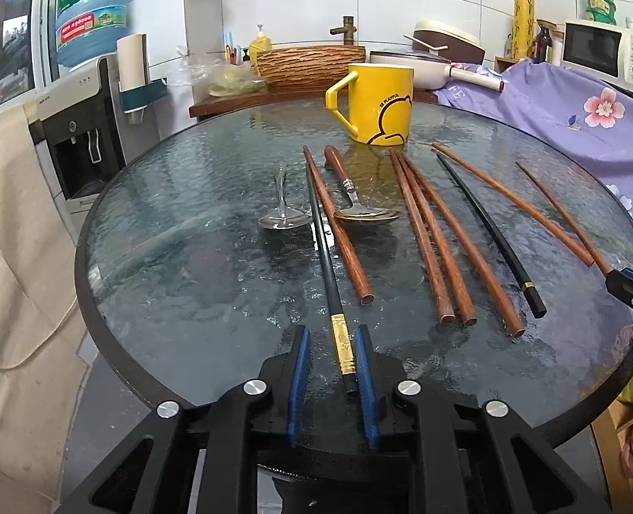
Tell me the distance between the camera and the yellow mug near (x=382, y=107). No need to be exact.
approximately 12 inches
Could you estimate how far pixel (x=304, y=350) is from the camera? No need to be exact.
approximately 4 inches
Please tell me whether pixel (x=425, y=499) or the wooden-handled spoon near (x=363, y=213) is farther from the camera.
the wooden-handled spoon near (x=363, y=213)
Which is the closer of the two, the woven basin near (x=311, y=64) or the metal spoon near (x=283, y=217)?
the metal spoon
Where along the depth axis is the black chopstick near (x=323, y=243), counting from the camera? No need to be exact.
approximately 8 inches
Estimate, in the real 3D scene, the distance from the metal spoon near (x=283, y=217) to the yellow mug near (x=382, y=107). No need to be exact.
approximately 8 inches
Which has the larger depth value, pixel (x=498, y=320) or pixel (x=364, y=44)?
pixel (x=364, y=44)
